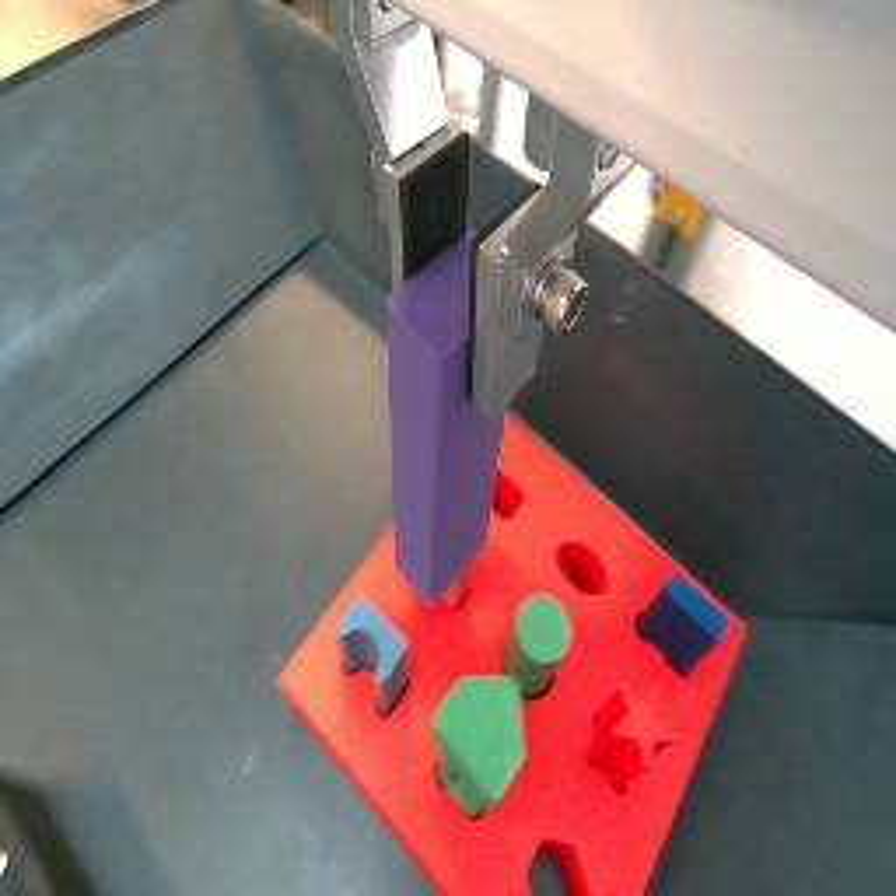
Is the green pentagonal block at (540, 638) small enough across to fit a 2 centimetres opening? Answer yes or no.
No.
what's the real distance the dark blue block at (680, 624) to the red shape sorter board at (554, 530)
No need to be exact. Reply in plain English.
It comes to 10 centimetres.
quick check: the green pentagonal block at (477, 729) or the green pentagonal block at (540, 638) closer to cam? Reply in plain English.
Going with the green pentagonal block at (477, 729).
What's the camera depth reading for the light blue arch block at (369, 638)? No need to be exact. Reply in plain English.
Around 33 centimetres.
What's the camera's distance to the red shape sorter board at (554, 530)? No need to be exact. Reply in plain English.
41 centimetres from the camera.
